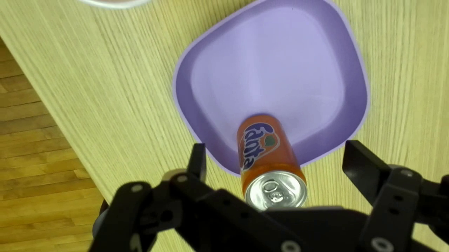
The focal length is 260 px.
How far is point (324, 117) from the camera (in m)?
0.30
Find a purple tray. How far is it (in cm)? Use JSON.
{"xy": [270, 66], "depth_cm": 27.4}
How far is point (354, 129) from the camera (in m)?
0.28
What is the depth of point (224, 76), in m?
0.28
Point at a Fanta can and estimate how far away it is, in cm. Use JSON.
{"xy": [268, 150], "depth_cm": 24.0}
